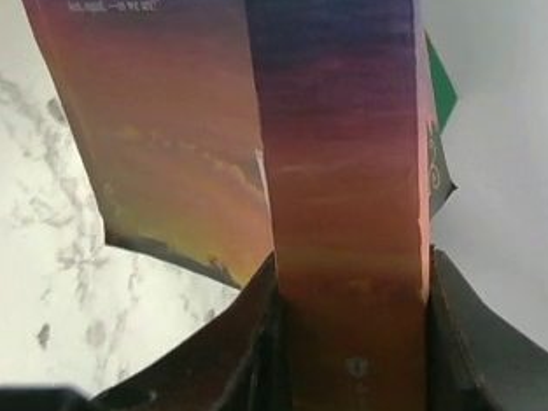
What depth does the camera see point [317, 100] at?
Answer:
Roughly 9.5 centimetres.
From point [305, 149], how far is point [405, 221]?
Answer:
Roughly 1.8 centimetres.
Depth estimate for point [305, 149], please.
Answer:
Roughly 9.9 centimetres.
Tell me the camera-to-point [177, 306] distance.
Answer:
Roughly 40.4 centimetres.
